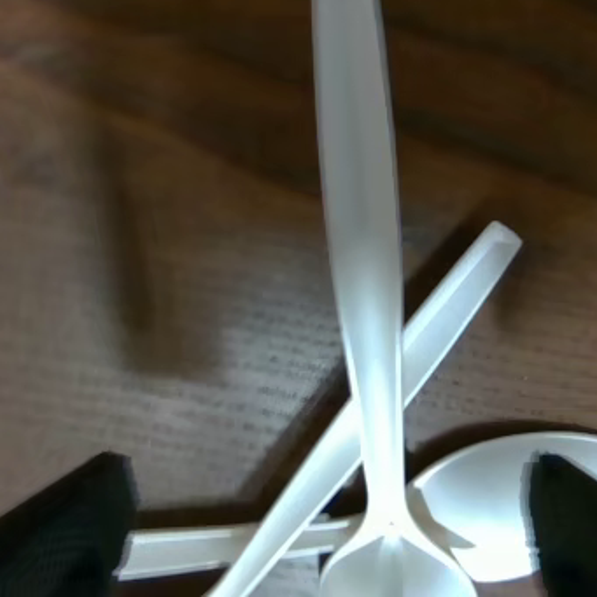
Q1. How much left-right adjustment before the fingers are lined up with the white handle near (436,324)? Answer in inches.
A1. 0.9 in to the right.

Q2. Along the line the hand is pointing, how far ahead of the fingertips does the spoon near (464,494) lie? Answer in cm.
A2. 1.8 cm.

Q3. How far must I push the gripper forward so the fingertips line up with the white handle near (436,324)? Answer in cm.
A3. 2.6 cm.

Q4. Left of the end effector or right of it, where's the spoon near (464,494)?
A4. Right.

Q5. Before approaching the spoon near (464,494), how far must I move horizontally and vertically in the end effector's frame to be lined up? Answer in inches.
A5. 1.2 in to the right, 0.8 in down.

